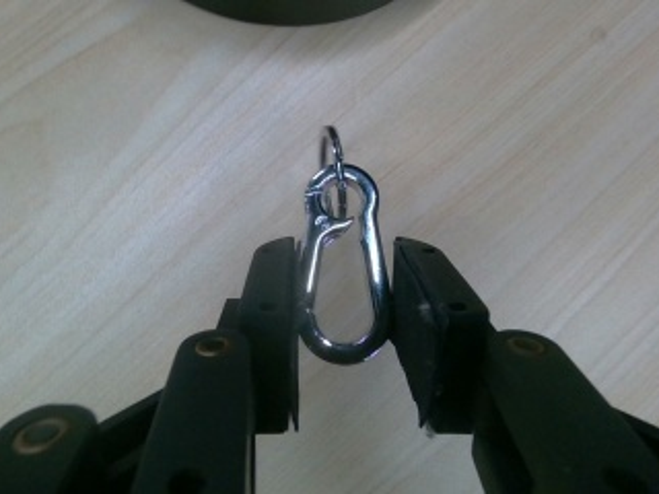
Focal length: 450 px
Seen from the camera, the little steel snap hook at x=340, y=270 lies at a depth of one hundred fifty-two millimetres.
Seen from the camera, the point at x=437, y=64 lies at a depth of one hundred fifty-eight millimetres.
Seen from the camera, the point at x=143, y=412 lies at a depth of sixty-six millimetres.
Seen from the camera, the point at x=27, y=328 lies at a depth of one hundred thirty-seven millimetres.
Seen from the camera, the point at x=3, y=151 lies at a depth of one hundred thirty-five millimetres.
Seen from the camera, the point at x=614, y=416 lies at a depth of sixty millimetres.
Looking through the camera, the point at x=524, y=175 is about one hundred sixty-four millimetres away.
